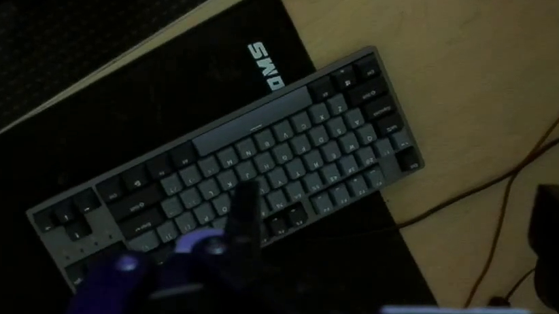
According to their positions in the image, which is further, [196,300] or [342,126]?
[342,126]

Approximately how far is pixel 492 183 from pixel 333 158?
7.65 inches

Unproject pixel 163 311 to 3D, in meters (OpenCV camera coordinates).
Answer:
(-0.026, 0.034, 0.113)

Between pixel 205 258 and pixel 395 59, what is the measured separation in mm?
421

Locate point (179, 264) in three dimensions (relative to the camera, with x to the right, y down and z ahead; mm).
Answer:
(-23, 25, 119)

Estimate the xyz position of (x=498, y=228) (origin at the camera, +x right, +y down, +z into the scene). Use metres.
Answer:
(0.247, 0.081, 0.554)

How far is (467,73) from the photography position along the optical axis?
1.662 ft

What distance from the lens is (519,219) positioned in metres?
0.556

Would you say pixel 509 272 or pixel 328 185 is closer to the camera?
pixel 328 185

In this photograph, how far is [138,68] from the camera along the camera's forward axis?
0.463m

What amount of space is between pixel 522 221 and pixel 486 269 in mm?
68

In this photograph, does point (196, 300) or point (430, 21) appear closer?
point (196, 300)

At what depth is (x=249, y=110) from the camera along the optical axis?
0.466 m

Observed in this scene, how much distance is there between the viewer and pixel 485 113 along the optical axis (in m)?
0.520

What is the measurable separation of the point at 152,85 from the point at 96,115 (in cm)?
5.8

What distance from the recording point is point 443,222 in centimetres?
54.3

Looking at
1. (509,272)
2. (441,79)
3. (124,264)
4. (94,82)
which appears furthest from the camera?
(509,272)

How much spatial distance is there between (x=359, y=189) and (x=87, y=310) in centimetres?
40.2

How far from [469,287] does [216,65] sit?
0.380 metres

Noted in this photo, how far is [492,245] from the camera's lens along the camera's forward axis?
560 millimetres

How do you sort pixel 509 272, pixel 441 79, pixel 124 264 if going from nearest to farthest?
pixel 124 264, pixel 441 79, pixel 509 272

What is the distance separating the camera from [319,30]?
0.477 m

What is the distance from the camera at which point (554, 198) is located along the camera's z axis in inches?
5.67
